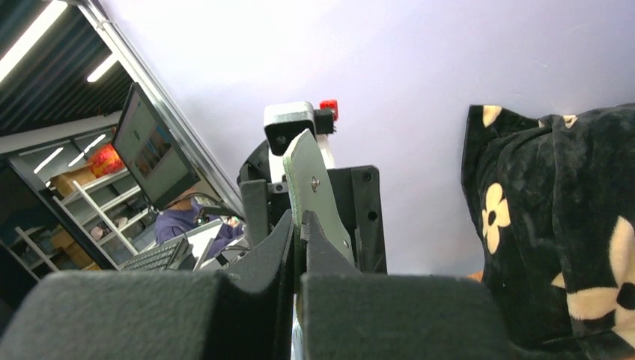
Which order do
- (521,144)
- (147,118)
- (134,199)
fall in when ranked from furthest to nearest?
(134,199), (147,118), (521,144)

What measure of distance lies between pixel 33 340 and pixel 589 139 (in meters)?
0.586

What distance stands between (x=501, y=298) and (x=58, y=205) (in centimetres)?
461.3

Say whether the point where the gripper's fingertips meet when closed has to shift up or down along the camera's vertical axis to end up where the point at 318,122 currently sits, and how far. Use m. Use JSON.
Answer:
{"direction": "up", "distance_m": 0.066}

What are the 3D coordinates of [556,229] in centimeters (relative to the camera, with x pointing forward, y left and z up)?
(43.0, -32.6, -7.0)

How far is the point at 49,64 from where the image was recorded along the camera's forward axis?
296.4 centimetres

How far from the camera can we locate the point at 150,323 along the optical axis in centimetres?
3.1

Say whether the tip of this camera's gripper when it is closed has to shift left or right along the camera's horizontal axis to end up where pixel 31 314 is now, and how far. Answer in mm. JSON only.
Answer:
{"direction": "left", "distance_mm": 22}

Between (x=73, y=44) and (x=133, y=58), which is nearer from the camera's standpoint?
(x=133, y=58)

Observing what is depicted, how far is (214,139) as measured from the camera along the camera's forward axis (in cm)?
72.7

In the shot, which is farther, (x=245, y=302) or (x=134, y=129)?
(x=134, y=129)

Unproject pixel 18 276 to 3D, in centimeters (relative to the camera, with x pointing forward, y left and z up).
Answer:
(370.3, 343.3, -113.8)

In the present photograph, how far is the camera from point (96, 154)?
402.0 cm

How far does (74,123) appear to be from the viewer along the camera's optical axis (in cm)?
420.7

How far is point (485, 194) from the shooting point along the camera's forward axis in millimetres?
563

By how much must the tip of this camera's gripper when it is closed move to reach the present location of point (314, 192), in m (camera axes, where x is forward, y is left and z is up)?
(0.025, -0.006, 0.012)

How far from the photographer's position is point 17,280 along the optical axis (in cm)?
365.5

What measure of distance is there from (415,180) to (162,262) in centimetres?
54.5

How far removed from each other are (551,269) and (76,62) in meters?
4.065

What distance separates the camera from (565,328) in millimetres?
433

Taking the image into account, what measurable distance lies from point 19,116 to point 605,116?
15.282 feet

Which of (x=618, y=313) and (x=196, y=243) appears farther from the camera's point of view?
(x=196, y=243)

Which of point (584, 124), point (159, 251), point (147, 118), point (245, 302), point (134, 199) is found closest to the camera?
point (245, 302)

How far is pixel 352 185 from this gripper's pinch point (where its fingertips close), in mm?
122

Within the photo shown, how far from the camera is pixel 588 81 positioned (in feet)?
1.818

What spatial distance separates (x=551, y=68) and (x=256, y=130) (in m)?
0.567

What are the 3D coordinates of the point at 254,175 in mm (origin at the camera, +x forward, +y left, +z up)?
(347, 65, 3)
